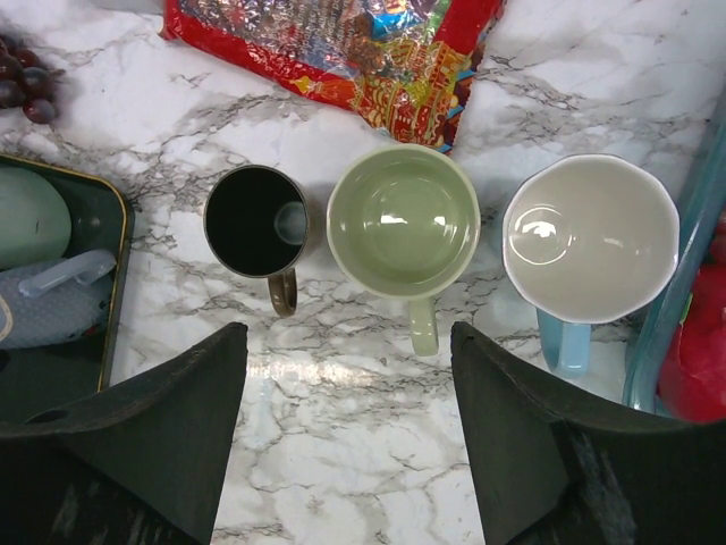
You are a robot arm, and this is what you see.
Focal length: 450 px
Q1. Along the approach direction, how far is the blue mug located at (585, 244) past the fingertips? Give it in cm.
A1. 12.2 cm

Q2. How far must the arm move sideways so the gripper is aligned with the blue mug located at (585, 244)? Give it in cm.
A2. 15.3 cm right

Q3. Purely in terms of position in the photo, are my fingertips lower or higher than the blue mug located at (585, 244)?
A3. lower

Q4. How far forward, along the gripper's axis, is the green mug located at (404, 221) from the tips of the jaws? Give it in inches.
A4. 6.4 in

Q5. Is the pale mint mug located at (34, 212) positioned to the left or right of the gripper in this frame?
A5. left

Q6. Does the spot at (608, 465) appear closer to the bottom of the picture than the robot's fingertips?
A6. yes

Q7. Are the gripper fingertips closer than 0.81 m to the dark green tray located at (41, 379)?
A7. yes

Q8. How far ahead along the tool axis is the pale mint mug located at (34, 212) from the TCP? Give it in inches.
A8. 7.2 in

